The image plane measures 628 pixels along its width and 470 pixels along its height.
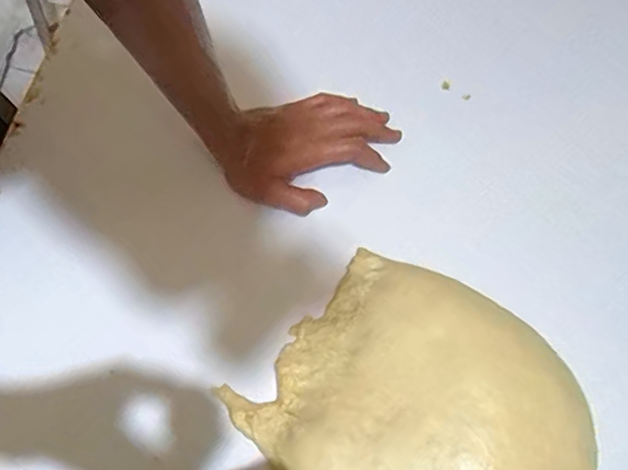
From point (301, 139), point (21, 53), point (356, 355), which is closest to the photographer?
point (356, 355)

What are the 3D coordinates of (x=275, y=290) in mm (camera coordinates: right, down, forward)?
(-39, 55, 544)

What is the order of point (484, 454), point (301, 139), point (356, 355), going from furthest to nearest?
1. point (301, 139)
2. point (356, 355)
3. point (484, 454)

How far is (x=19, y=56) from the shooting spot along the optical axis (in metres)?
1.635

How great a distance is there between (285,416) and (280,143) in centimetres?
24.6

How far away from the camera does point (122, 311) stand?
1.714ft

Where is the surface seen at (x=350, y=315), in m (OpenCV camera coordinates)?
(0.031, 0.071, 0.496)

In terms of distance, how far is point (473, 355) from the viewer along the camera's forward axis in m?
0.457

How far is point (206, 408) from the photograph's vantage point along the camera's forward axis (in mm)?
479

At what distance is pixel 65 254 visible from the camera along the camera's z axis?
542 mm

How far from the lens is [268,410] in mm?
472

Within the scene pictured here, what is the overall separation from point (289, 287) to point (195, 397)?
0.136m

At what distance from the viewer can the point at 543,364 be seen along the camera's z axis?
465 mm

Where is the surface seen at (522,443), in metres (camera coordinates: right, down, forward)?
(0.153, 0.155, 0.429)

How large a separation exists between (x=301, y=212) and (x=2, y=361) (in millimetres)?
308

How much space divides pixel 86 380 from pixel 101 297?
8.2 centimetres

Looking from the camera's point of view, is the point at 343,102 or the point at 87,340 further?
the point at 343,102

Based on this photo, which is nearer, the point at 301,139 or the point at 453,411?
the point at 453,411

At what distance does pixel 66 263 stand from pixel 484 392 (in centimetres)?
39.8

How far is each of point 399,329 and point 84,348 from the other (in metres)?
0.285

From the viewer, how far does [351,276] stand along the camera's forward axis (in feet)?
1.702

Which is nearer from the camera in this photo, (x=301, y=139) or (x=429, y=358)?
(x=429, y=358)

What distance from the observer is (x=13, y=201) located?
0.546 m
